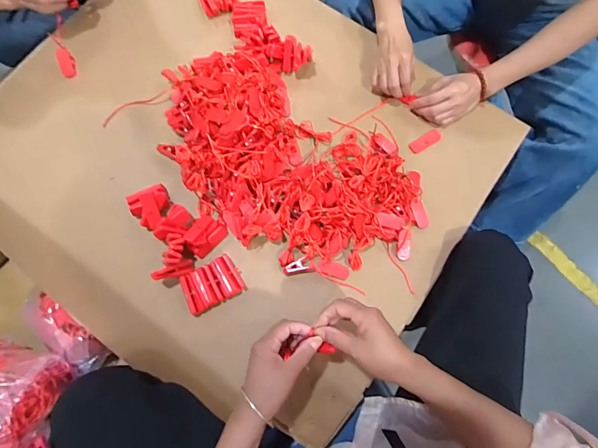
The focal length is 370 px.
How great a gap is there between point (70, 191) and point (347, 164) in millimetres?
460

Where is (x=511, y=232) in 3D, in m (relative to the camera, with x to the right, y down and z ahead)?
(0.479, 0.020, 0.817)

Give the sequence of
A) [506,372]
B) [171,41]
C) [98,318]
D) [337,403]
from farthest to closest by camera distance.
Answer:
[171,41] → [98,318] → [337,403] → [506,372]

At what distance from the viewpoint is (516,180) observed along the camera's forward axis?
2.556ft

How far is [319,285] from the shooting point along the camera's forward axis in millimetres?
579

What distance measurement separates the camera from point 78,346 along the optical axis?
67.7 cm

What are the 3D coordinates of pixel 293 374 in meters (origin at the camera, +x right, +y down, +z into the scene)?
(-0.005, 0.175, 0.433)

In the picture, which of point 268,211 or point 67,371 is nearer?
point 268,211

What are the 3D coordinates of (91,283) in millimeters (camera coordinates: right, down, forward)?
(-331, 95, 614)

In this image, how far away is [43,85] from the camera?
0.702m

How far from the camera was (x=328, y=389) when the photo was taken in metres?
0.560

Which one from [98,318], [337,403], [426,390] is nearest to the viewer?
[426,390]

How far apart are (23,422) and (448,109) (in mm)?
851

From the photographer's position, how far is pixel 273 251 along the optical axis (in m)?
0.599

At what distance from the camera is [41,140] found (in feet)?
2.176

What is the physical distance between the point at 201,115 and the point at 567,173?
682mm

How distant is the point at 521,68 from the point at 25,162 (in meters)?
0.844

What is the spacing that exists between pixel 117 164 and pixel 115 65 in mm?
199

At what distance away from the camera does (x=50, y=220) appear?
626 mm

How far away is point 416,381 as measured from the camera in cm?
42.0

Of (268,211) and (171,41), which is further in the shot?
(171,41)

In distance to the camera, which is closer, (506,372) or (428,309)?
(506,372)

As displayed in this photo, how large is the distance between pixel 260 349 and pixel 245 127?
31.3 centimetres
